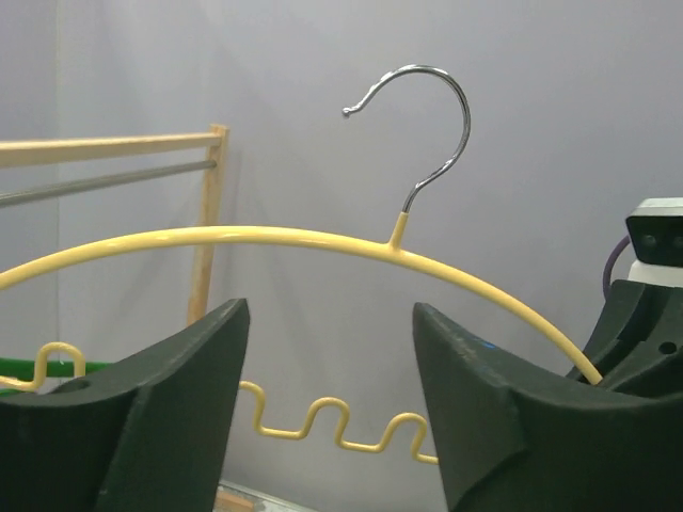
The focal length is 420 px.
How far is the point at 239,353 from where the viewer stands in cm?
13.8

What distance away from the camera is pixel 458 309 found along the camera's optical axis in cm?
59.1

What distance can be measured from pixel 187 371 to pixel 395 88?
49.8 centimetres

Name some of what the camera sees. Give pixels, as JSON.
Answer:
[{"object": "hanger", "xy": [310, 237]}]

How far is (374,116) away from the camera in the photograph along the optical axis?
1.737 ft

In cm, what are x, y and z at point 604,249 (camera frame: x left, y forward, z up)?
(-35.2, 53.7, 1.4)

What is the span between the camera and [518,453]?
6.7 centimetres

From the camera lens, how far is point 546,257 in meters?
0.550

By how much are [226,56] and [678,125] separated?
0.557 meters

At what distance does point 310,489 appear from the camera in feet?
2.434

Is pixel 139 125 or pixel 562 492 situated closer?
pixel 562 492

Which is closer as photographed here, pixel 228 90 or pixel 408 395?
pixel 228 90

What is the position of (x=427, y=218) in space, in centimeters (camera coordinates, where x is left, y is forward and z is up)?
(-12.6, 55.8, 5.6)

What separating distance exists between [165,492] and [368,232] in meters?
0.511

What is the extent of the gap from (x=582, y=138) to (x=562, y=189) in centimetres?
6.3

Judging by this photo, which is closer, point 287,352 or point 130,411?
point 130,411

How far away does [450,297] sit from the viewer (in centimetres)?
58.6

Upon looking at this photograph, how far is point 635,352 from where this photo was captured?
240mm
